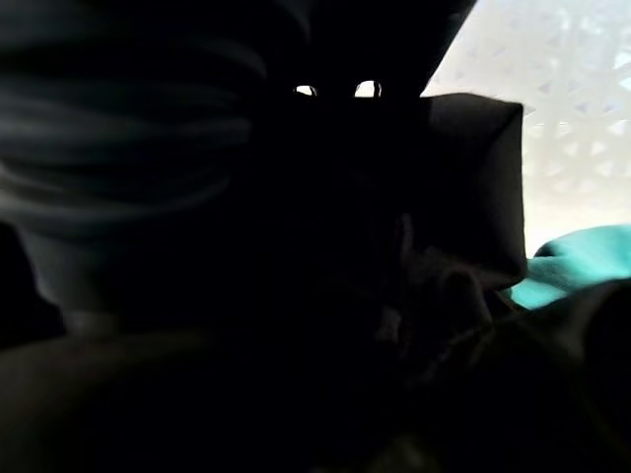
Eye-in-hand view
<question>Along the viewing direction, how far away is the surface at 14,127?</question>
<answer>5.6 centimeters</answer>
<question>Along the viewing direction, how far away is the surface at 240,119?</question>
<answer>6.9 centimeters</answer>
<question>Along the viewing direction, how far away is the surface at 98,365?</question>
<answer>5.5 centimeters</answer>
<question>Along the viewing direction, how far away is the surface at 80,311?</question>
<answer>6.7 centimeters</answer>
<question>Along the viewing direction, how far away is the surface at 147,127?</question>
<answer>6.3 centimeters</answer>
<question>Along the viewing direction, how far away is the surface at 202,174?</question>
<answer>6.6 centimeters</answer>
